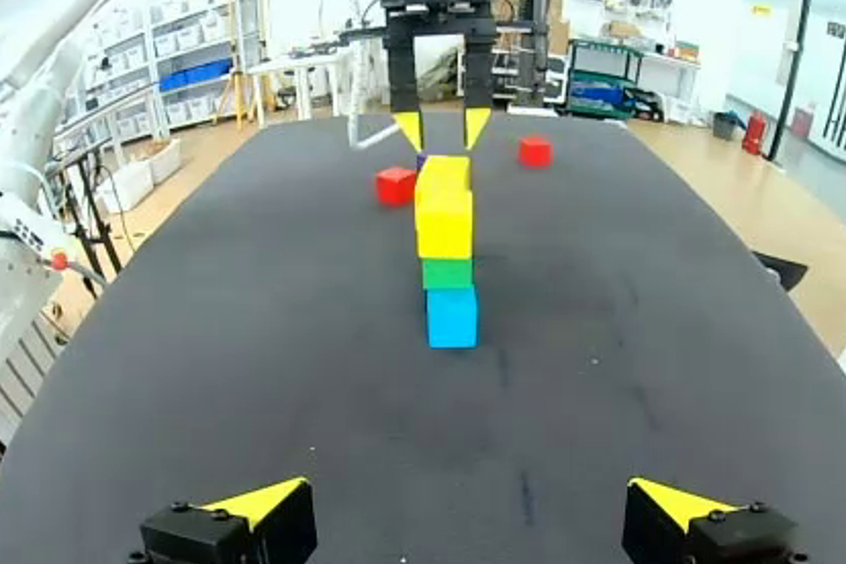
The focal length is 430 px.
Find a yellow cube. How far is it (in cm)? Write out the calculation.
Position in the image: (442, 211)
Edges: (417, 223), (473, 223)
Apparent size = 473 - 417 = 56 px
Actual size ~ 3.1 cm
Distance from the camera = focal length * actual size / apparent size = 430 * 3.1 / 56 = 23.8 cm
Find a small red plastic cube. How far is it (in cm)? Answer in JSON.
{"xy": [397, 180], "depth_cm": 40.6}
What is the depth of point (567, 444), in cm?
22.6
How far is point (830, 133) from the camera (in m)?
2.760
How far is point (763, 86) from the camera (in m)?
3.328
